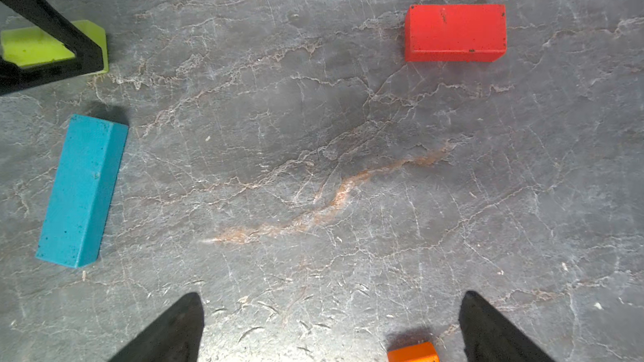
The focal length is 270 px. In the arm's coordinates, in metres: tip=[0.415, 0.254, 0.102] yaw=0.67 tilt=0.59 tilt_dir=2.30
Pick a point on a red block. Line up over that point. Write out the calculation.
Red block: at (454, 33)
Going straight down, the gripper lands at: (338, 257)
Gap right in the image ~ 0.073 m
Gap up in the image ~ 0.135 m
Image right, in the arm's axes = (cos(yaw), sin(yaw)) = (cos(0.67), sin(0.67)) = (0.784, 0.621)
Image up, in the arm's axes = (-sin(yaw), cos(yaw)) = (-0.621, 0.784)
Move = gap right * image right + gap up * image up = 0.073 * (0.784, 0.621) + 0.135 * (-0.621, 0.784) = (-0.027, 0.151) m
Goal = tip + move = (0.415, 0.254) + (-0.027, 0.151) = (0.388, 0.405) m
Length of the move = sqrt((-0.027)**2 + 0.151**2) = 0.153 m
Already lined up (within 0.02 m)? 0.153 >= 0.02, so no
